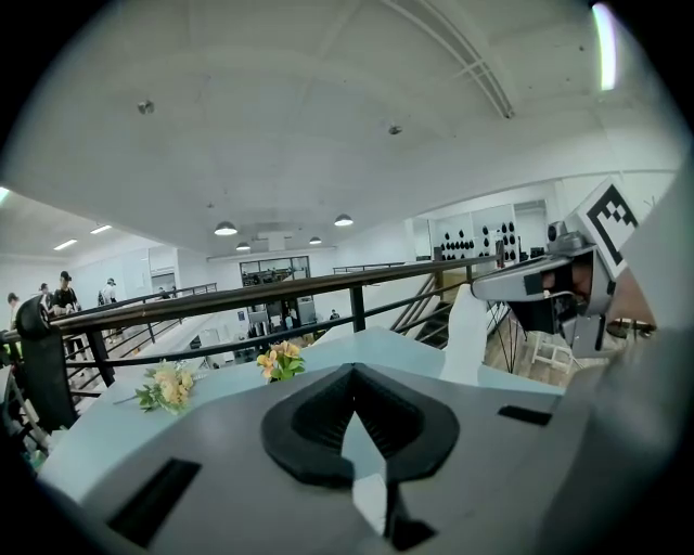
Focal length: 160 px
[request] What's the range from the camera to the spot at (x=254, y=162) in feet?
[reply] 8.5
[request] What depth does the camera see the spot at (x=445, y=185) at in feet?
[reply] 10.2
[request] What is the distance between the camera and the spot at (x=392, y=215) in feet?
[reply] 15.0
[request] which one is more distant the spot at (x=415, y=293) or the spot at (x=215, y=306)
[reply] spot at (x=415, y=293)
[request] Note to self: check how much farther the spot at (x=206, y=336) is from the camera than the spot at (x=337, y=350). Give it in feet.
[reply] 13.3
